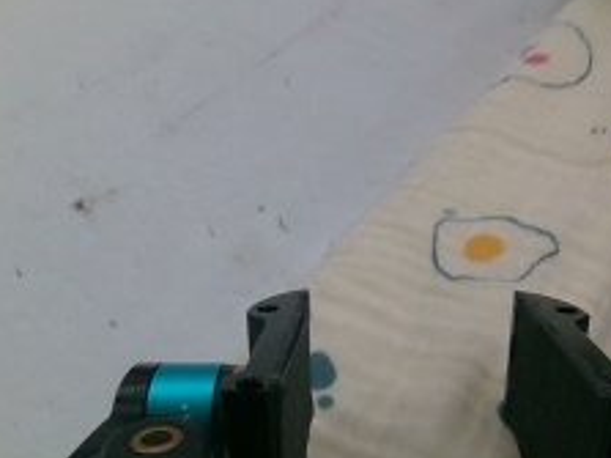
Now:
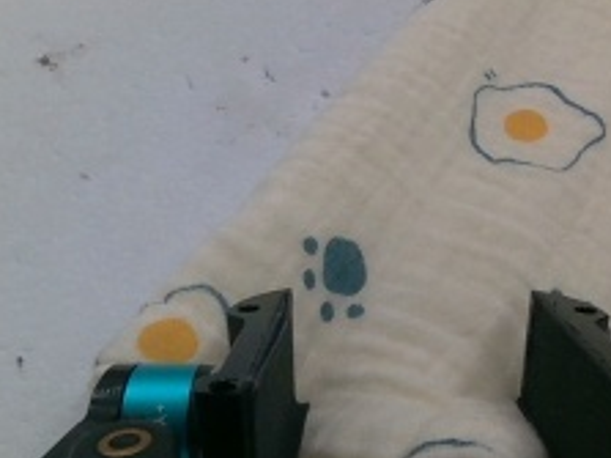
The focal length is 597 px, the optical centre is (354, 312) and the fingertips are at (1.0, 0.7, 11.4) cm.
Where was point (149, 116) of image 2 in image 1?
[173, 264]
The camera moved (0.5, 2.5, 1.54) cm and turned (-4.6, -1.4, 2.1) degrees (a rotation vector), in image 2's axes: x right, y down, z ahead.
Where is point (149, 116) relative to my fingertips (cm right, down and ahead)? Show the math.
Match in image 1: (173, 264)
Lens distortion: small
With the camera's turn undone = (173, 264) rotated by (4.6, 1.4, -2.1) degrees = (185, 222)
Disparity in y = 222 - 116 = 106 px
Pixels from centre = 222 - 312 = -90 px
Depth = (focal length × move down - pixels from centre × move ahead) / disparity = (597 × 2.5 - (-90) × 1.54) / 106 = (1492.5 - (-138.6)) / 106 = 1631.1 / 106 = 15.4 cm
Right of the camera = (x - centre x) × depth / focal length = (149 - 354) × 15.4 / 597 = -5.3 cm
Down from the camera = (y - centre y) × depth / focal length = (116 - 312) × 15.4 / 597 = -5.1 cm
From the fingertips = (right, down, depth) - fingertips = (-5.3, -5.1, 15.4) - (1.0, 0.7, 11.4) = (-6.3, -5.8, 4.0) cm
Would the fingertips close on that exact spot? no
